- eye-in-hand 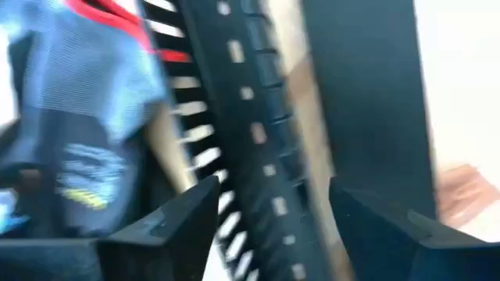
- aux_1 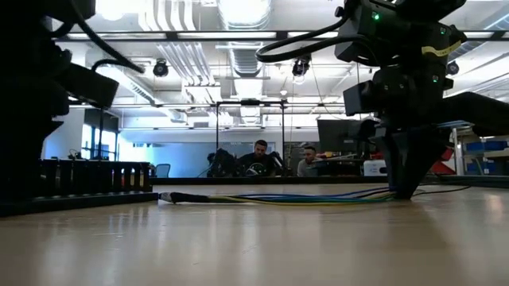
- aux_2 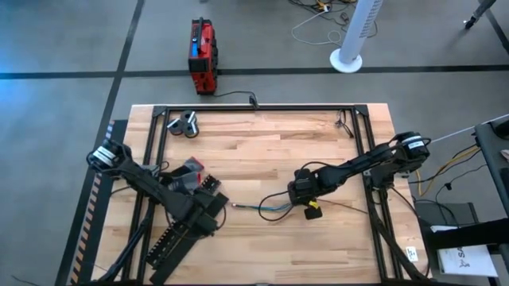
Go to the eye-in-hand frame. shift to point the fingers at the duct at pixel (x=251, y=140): Left 1.1 centimetres, then up 1.0 centimetres.
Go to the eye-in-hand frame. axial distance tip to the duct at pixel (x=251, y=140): 3.2 centimetres.
